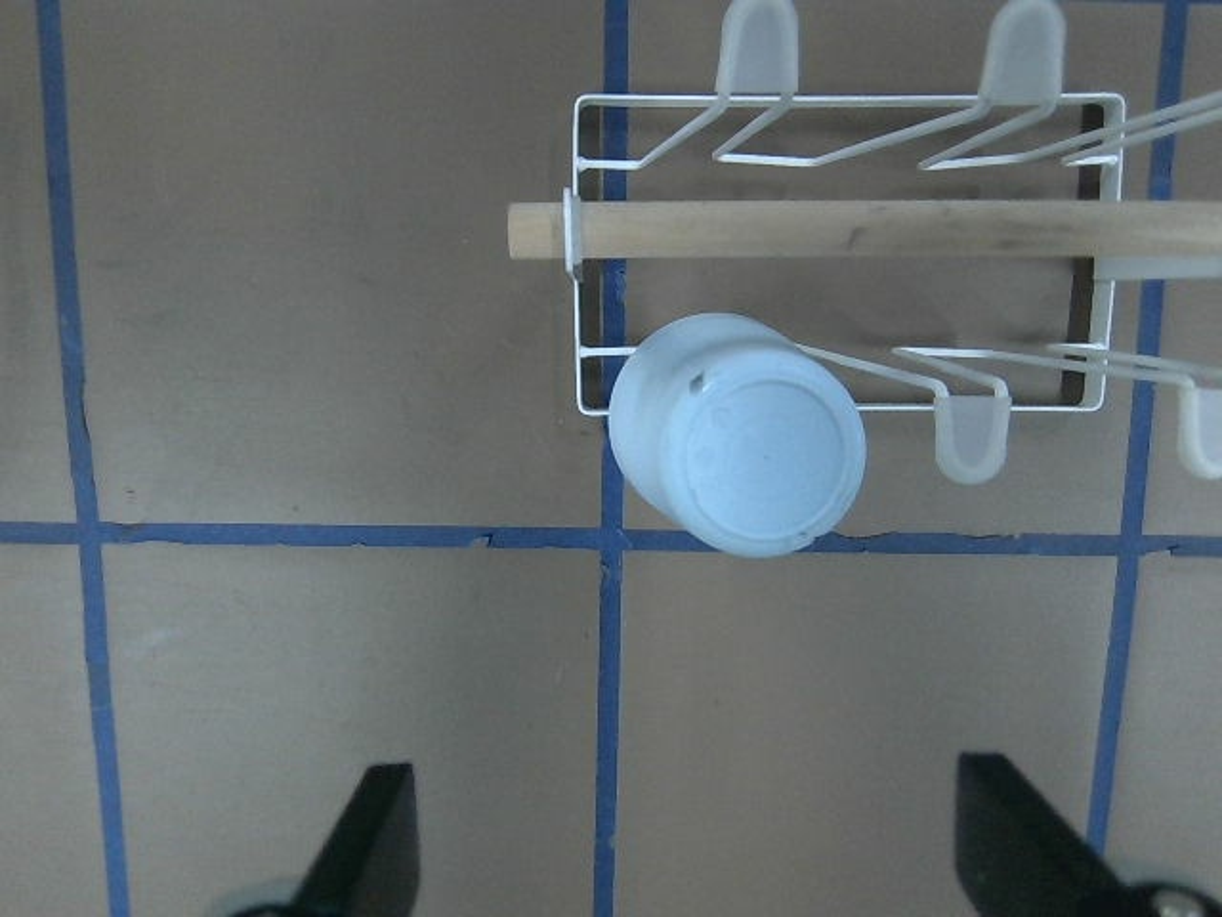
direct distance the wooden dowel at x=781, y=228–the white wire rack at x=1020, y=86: 7 centimeters.
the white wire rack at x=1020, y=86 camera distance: 22 centimeters.
